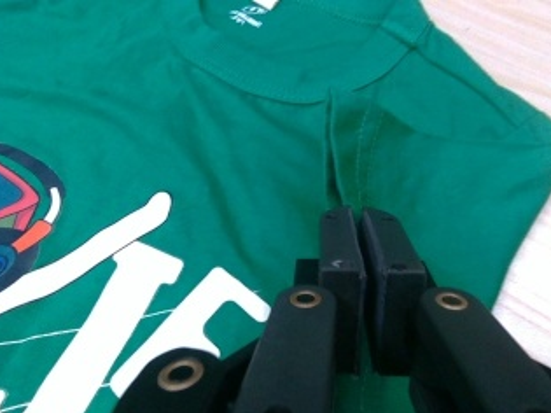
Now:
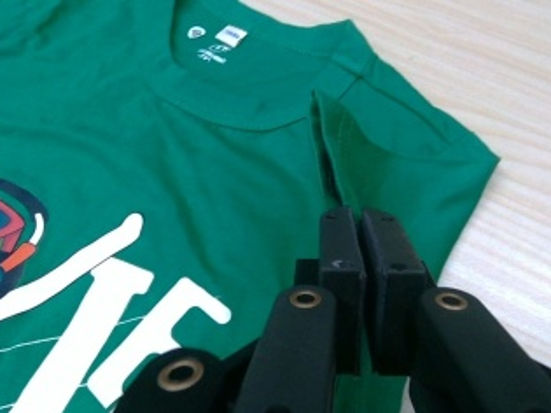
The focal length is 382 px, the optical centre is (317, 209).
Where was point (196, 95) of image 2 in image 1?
[229, 61]
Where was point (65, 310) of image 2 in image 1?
[85, 299]
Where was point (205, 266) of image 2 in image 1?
[241, 256]
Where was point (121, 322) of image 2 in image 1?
[147, 315]
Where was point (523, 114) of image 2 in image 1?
out of view
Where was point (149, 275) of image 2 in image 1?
[178, 263]
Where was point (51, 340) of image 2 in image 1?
[70, 332]
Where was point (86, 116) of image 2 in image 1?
[107, 80]
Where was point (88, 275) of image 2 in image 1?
[110, 260]
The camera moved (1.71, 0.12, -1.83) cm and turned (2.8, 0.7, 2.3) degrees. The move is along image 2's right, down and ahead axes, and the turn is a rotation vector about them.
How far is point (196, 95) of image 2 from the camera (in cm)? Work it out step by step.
Match in image 1: (229, 61)
Lens distortion: small
Without the rotation = (229, 61) rotated by (-2.8, -0.7, -2.3) degrees = (220, 85)
Disparity in x = 220 - 196 = 24 px
Pixels from centre = 220 - 317 = -97 px
Depth = (focal length * move right - pixels from centre * move ahead) / disparity = (382 * 1.71 - (-97) * (-1.83)) / 24 = (653.22 - 177.51) / 24 = 475.71 / 24 = 19.8 cm
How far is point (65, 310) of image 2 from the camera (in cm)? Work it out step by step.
Match in image 1: (85, 299)
Lens distortion: small
Without the rotation = (85, 299) rotated by (-2.8, -0.7, -2.3) degrees = (80, 329)
Disparity in y = 329 - 310 = 19 px
Pixels from centre = 329 - 209 = 120 px
Depth = (focal length * move down - pixels from centre * move ahead) / disparity = (382 * 0.12 - 120 * (-1.83)) / 19 = (45.84 - (-219.6)) / 19 = 265.44 / 19 = 14.0 cm
